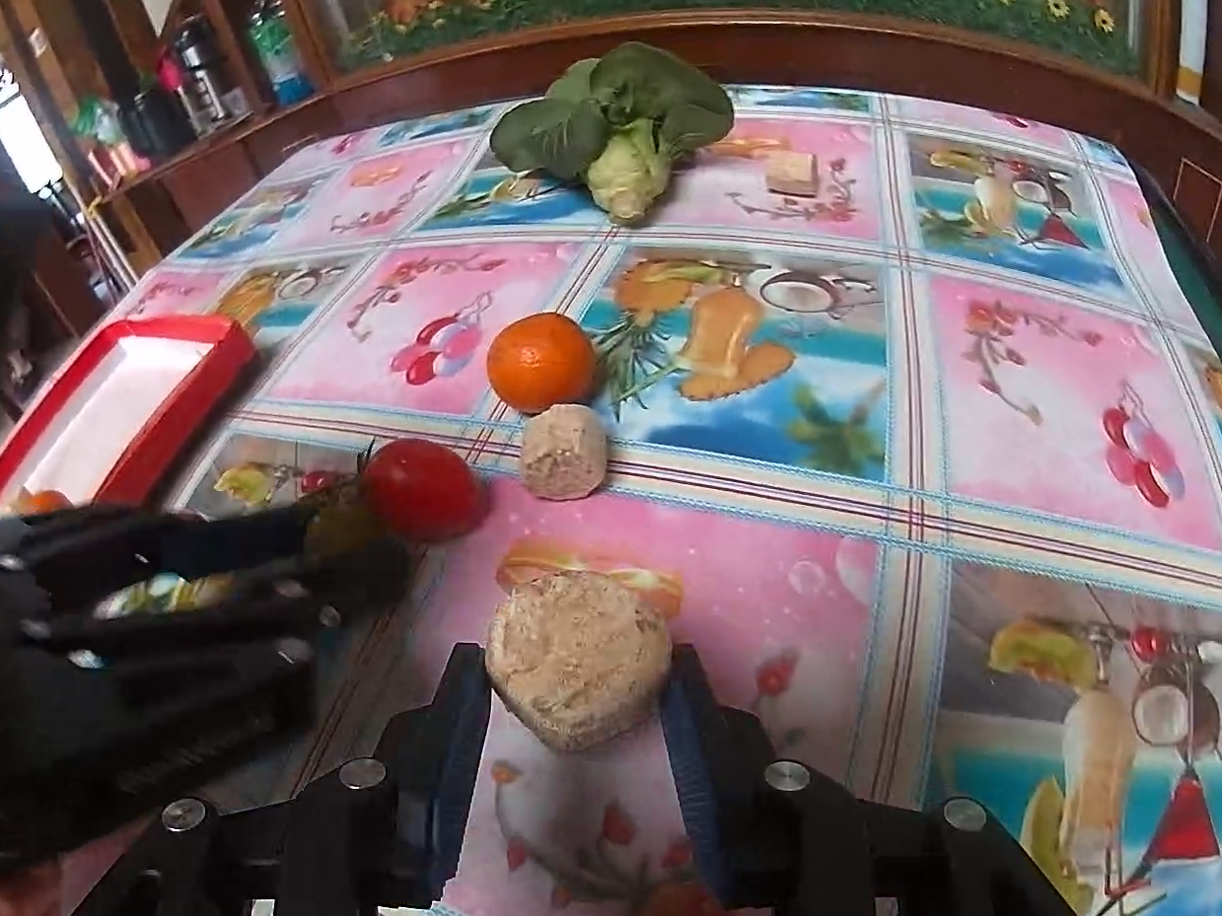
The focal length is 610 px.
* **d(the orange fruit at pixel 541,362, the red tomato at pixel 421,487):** 0.055 metres
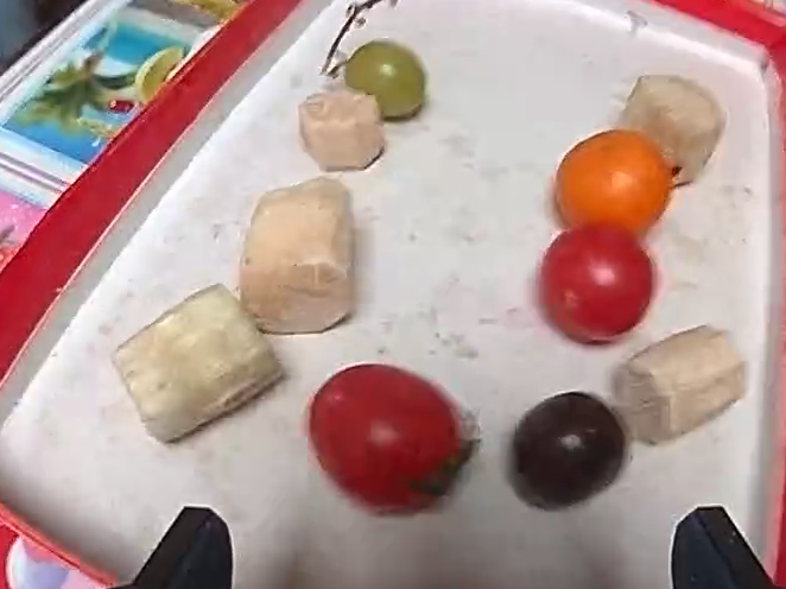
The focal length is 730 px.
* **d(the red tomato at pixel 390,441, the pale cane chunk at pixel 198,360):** 0.047 metres
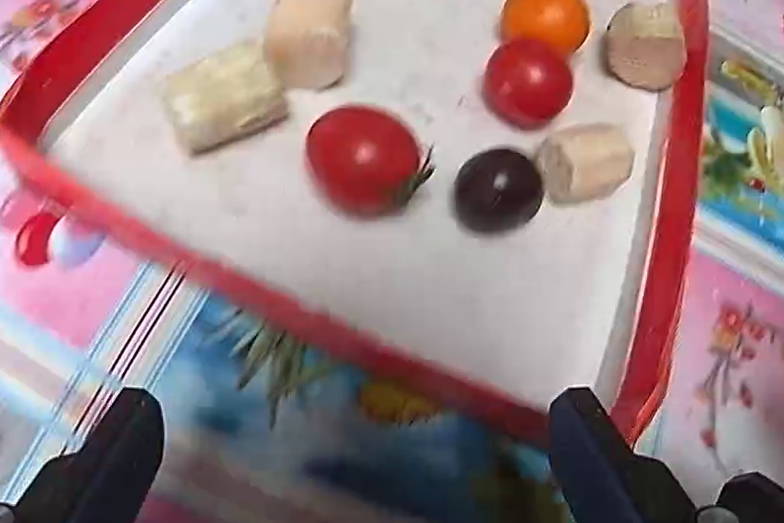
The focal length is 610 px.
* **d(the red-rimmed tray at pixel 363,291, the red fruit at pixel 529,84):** 0.088 metres
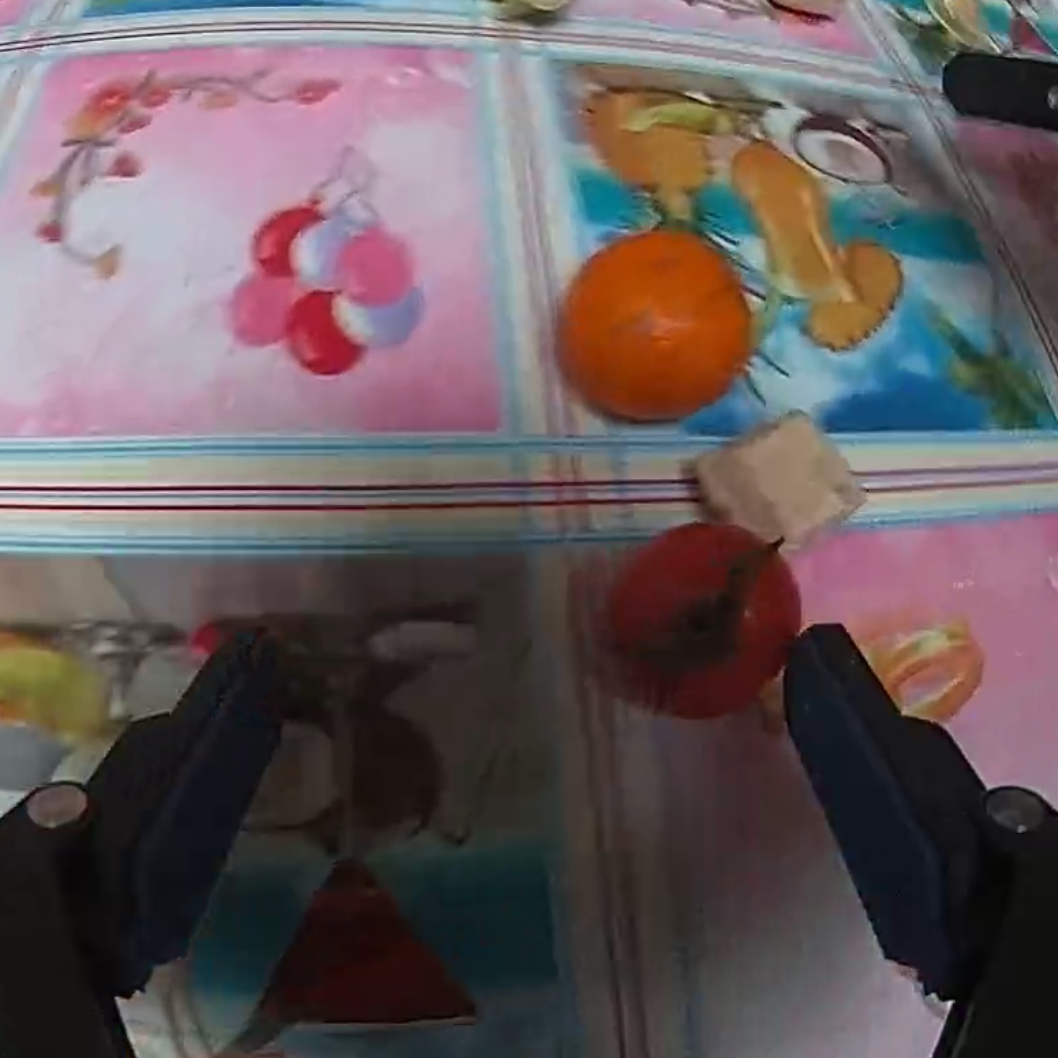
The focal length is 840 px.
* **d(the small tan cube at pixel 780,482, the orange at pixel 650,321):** 0.035 metres
